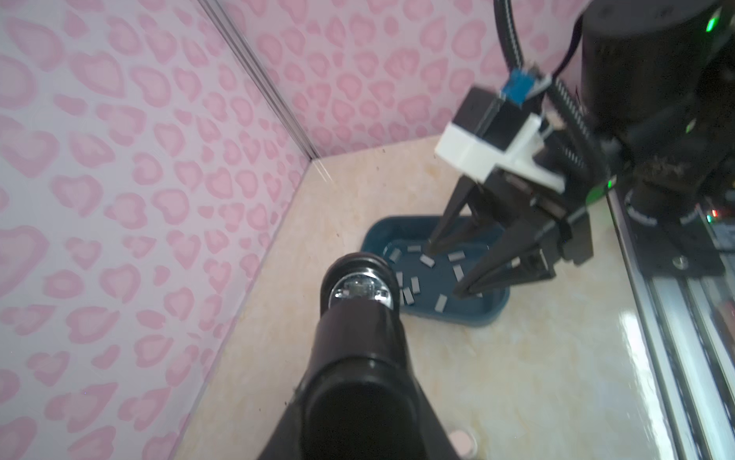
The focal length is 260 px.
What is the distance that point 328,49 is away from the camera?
2.111 feet

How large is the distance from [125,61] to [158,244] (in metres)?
0.325

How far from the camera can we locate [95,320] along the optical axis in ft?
1.396

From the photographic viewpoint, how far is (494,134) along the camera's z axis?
0.160m

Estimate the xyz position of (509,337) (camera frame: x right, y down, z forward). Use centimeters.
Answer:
(20.2, 14.2, 38.5)

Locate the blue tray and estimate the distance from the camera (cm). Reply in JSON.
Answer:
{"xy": [439, 313], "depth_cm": 37.5}

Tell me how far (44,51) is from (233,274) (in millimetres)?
477

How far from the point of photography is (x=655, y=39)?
0.143 m

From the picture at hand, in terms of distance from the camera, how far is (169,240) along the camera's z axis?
0.526 m

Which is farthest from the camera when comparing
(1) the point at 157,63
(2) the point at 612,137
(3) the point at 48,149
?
(1) the point at 157,63

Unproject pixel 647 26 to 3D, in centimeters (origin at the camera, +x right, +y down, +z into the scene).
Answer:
(14.6, -9.9, 14.3)

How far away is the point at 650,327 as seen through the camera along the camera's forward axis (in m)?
0.334

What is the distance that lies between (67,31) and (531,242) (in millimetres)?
712

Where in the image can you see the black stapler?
(358, 339)

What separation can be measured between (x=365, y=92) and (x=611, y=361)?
69.1 centimetres

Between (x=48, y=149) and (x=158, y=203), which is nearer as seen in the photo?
(x=48, y=149)

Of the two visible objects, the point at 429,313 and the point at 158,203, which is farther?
the point at 158,203

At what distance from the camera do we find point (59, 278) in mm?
392

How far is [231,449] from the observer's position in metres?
0.453
